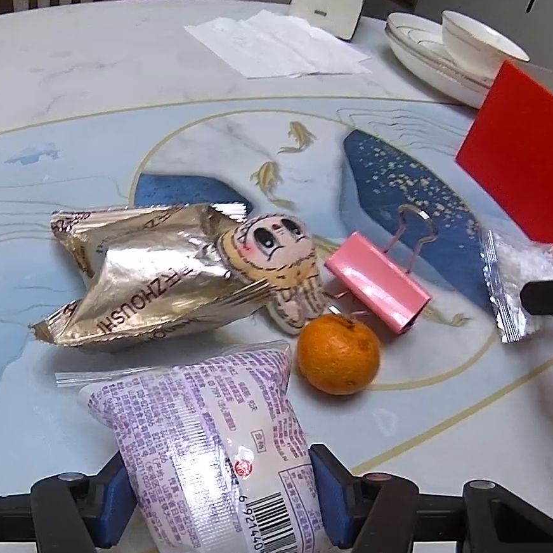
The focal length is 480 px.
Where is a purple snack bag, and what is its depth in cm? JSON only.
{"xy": [210, 457], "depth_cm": 12.5}
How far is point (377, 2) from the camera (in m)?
2.27
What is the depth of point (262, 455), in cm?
12.8
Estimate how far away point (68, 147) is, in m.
0.29
